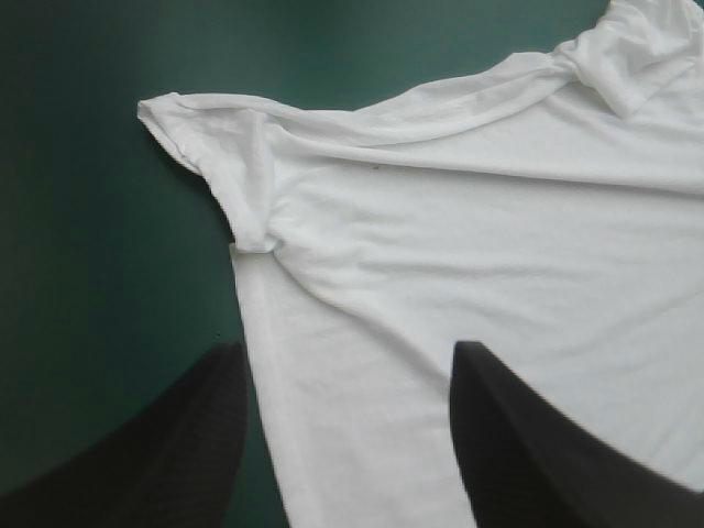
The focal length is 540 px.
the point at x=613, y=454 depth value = 3.0 inches
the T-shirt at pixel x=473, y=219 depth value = 16.8 inches
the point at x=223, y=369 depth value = 4.0 inches
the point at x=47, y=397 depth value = 14.0 inches
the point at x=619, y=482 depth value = 2.7 inches
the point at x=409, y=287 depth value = 16.0 inches
